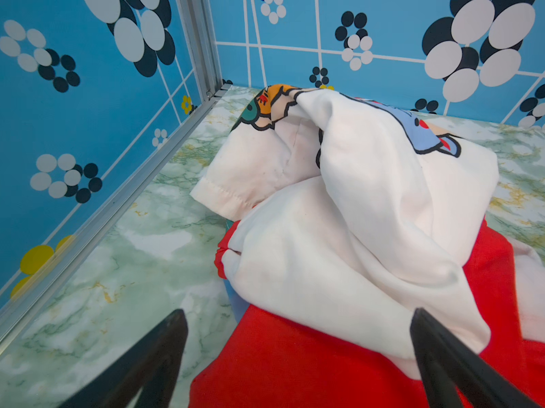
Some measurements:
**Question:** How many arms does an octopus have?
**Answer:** An octopus has eight arms.

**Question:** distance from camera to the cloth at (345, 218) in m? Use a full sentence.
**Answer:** The cloth at (345, 218) lies at roughly 0.134 m from the camera.

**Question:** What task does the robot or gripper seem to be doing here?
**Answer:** It seems to be about to grasp or handle the crumpled fabric.

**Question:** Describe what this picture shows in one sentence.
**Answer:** A crumpled heap of white and red fabric with some colourful printing lies on a green-and-white marbled surface, with blue flower-patterned panels behind it and two dark gripper fingers in front.

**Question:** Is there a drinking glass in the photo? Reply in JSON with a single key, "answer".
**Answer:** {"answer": "no"}

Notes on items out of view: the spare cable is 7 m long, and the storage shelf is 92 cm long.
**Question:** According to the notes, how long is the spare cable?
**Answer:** 7 m

